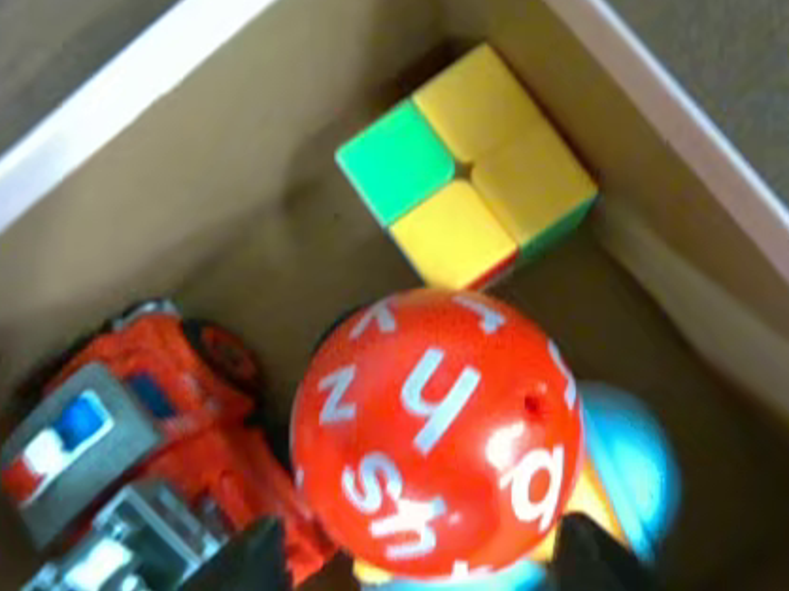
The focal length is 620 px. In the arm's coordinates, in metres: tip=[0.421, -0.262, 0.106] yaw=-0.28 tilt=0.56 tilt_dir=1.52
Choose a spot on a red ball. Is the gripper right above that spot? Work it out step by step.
Red ball: at (438, 429)
Where the gripper would land: (433, 521)
Offset right in the image: about 0.001 m
Offset up in the image: about 0.017 m
Image right, in the arm's axes = (cos(yaw), sin(yaw)) = (cos(-0.28), sin(-0.28)) = (0.961, -0.276)
Image up, in the arm's axes = (-sin(yaw), cos(yaw)) = (0.276, 0.961)
Move = offset right * image right + offset up * image up = 0.001 * (0.961, -0.276) + 0.017 * (0.276, 0.961) = (0.006, 0.016) m
Target = tip + move = (0.421, -0.262) + (0.006, 0.016) = (0.427, -0.246) m
Length of the move = sqrt(0.006^2 + 0.016^2) = 0.017 m
Lined up (within 0.02 m)? 0.017 < 0.02, so yes
